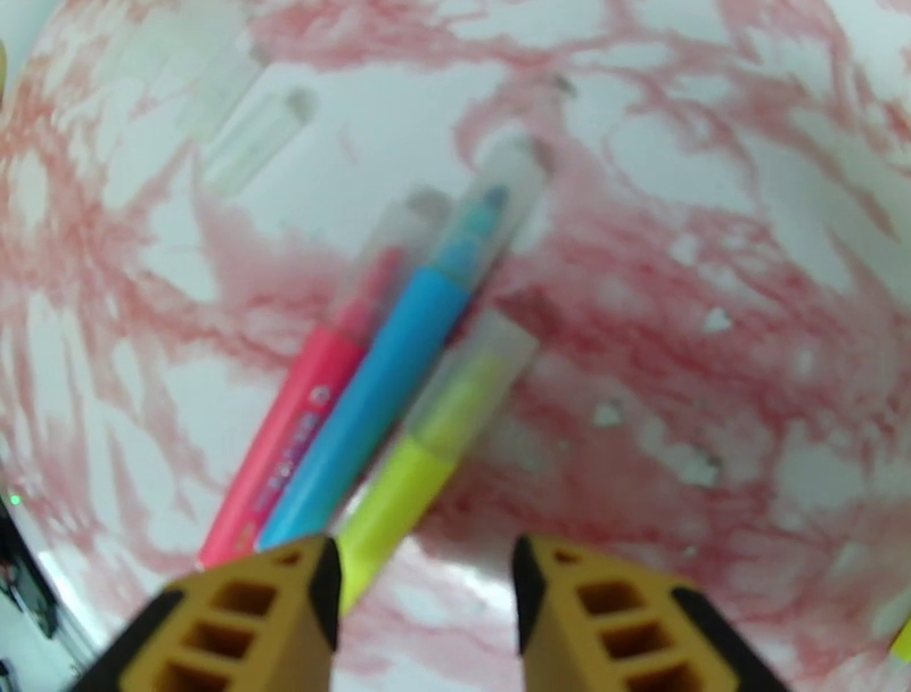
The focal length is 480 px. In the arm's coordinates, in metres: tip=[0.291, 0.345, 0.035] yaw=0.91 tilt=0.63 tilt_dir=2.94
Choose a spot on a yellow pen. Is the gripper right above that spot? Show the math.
Yellow pen: pixel (417, 474)
Spot straight below the gripper: (473, 523)
Error right in the picture ≈ -0.010 m
Error up in the picture ≈ 0.016 m
Picture right, in the arm's axes = (cos(yaw), sin(yaw)) = (cos(0.91), sin(0.91)) = (0.614, 0.790)
Picture up, in the arm's axes = (-sin(yaw), cos(yaw)) = (-0.790, 0.614)
Move = error right × picture right + error up × picture up = -0.010 × (0.614, 0.790) + 0.016 × (-0.790, 0.614) = (-0.019, 0.002) m
Goal = tip + move = (0.291, 0.345) + (-0.019, 0.002) = (0.272, 0.347) m
Length of the move = √((-0.019)² + 0.002²) = 0.019 m
Lined up (within 0.02 m)? 0.019 < 0.02, so yes
